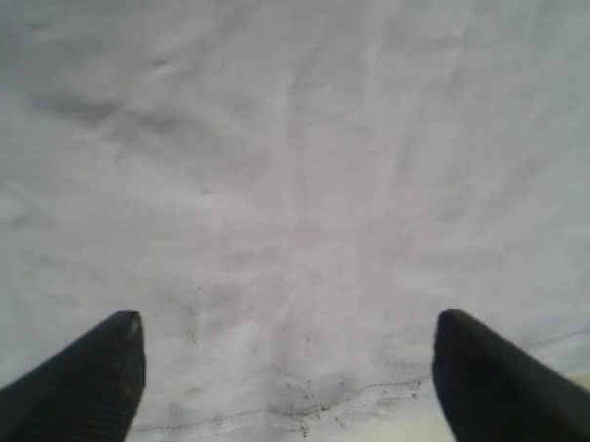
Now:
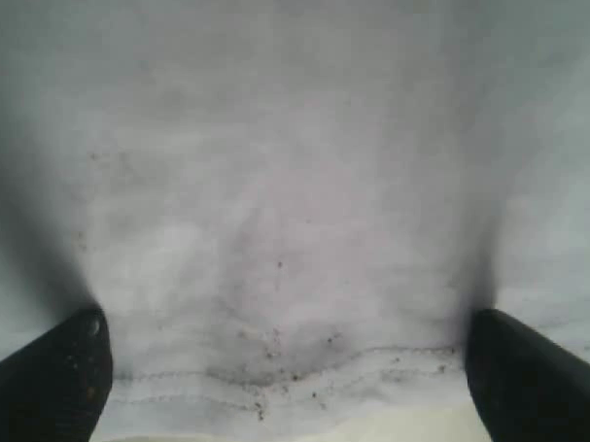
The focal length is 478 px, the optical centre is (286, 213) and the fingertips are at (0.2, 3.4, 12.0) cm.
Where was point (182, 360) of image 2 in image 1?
[253, 403]
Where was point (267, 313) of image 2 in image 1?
[302, 371]
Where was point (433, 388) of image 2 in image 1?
[409, 407]
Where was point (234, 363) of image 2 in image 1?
[285, 403]
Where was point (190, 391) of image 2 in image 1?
[258, 422]
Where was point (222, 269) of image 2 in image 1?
[273, 346]
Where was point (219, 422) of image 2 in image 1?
[278, 440]
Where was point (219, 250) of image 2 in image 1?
[271, 335]
